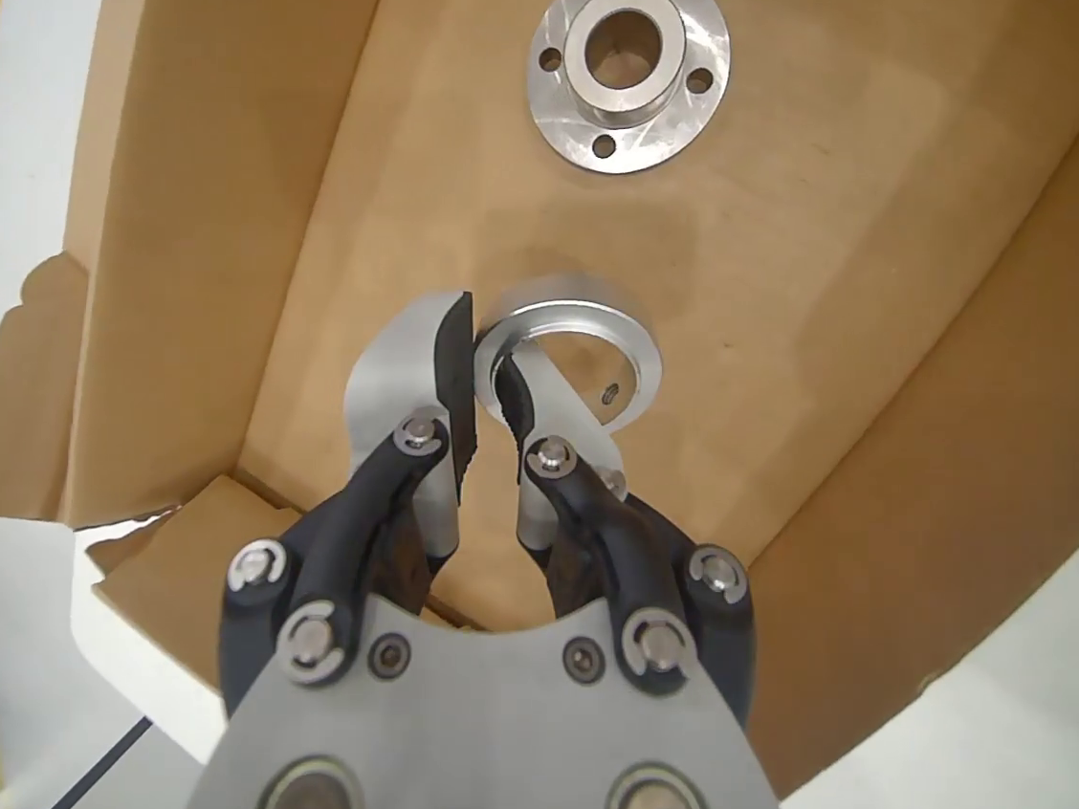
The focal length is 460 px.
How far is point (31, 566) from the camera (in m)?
1.62
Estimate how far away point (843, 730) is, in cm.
9.9
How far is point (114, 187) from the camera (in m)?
0.12
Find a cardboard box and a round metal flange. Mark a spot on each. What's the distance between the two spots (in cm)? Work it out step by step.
Cardboard box: at (881, 410), depth ≈ 13.0 cm
Round metal flange: at (609, 126), depth ≈ 12.7 cm
Gap in the image plane ≈ 11.5 cm
Depth gap = 13.0 − 12.7 = 0.3 cm
Total distance = √(gap in the image plane² + depth gap²) = √(11.5² + 0.3²) = 11.5 cm
